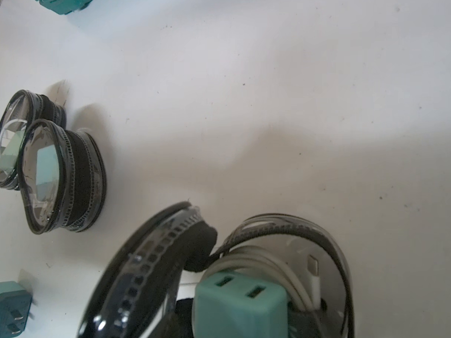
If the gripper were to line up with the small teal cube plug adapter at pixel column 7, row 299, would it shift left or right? left
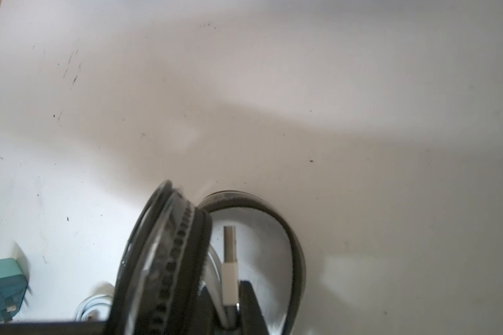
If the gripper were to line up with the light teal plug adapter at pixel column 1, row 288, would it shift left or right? left
